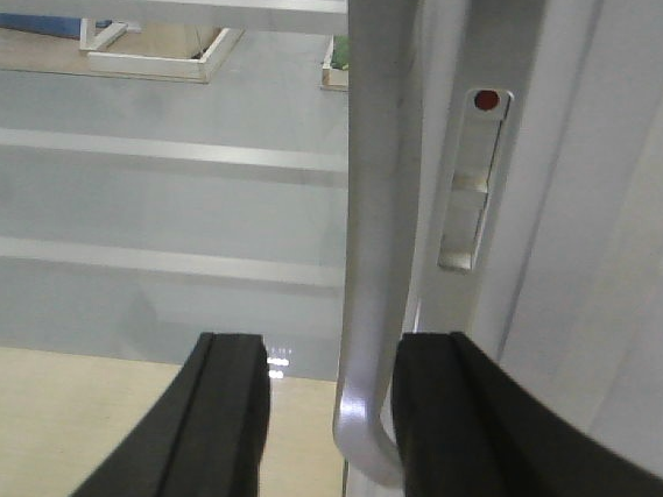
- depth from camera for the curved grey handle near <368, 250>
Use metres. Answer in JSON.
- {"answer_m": 0.219}
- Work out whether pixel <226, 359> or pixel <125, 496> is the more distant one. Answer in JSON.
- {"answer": "pixel <226, 359>"}
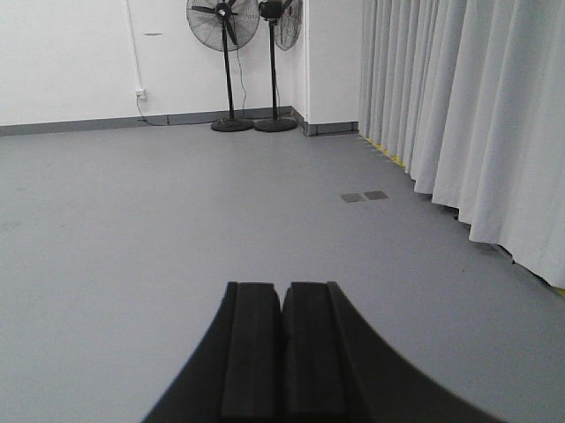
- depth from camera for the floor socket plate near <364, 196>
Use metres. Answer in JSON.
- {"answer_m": 2.443}
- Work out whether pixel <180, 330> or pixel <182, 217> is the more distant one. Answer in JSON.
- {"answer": "pixel <182, 217>"}
